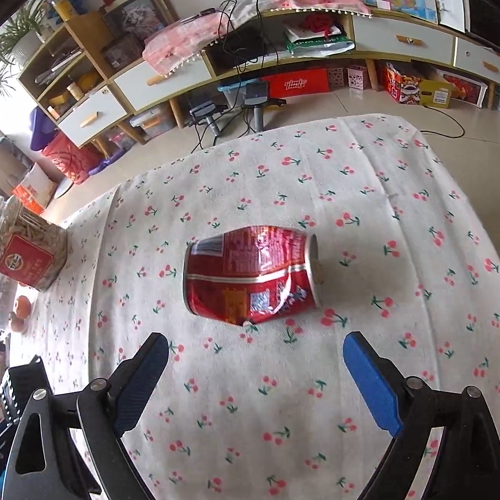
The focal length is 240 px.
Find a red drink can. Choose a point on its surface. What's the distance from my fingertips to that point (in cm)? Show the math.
Where the fingertips would meet: at (258, 336), depth ≈ 12.9 cm
Red drink can: at (254, 275), depth ≈ 14.6 cm
Forward = object depth − fingertip depth = 14.6 − 12.9 = 1.7 cm
Right of the fingertips ≈ -0.3 cm
Down from the fingertips ≈ -3.4 cm
Straight-line distance = √(forward² + right² + down²) = √(1.7² + (-0.3)² + (-3.4)²) = 3.8 cm
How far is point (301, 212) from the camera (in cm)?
18.6
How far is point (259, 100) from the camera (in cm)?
66.5
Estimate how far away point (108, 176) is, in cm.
95.3
